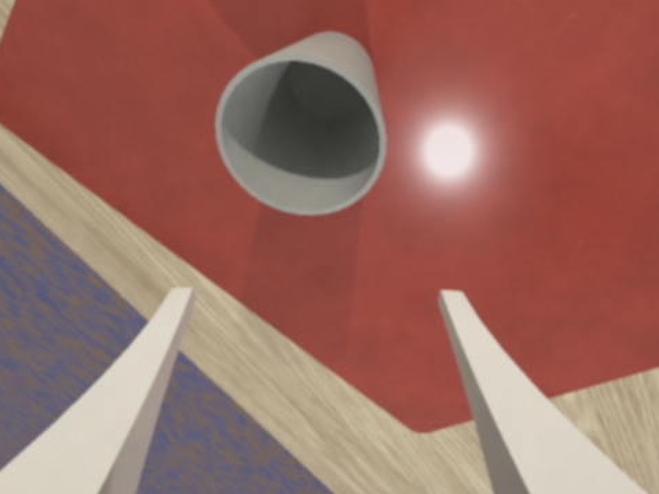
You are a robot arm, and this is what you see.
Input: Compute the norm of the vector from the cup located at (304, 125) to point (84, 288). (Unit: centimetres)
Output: 184 centimetres
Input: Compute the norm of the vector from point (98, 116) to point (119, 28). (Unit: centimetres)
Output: 8 centimetres
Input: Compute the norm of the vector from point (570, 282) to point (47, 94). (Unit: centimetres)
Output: 47 centimetres
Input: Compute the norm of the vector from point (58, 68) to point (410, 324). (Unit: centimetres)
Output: 39 centimetres
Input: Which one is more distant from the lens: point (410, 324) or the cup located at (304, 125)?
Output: point (410, 324)
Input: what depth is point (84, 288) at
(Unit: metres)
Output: 1.78 metres
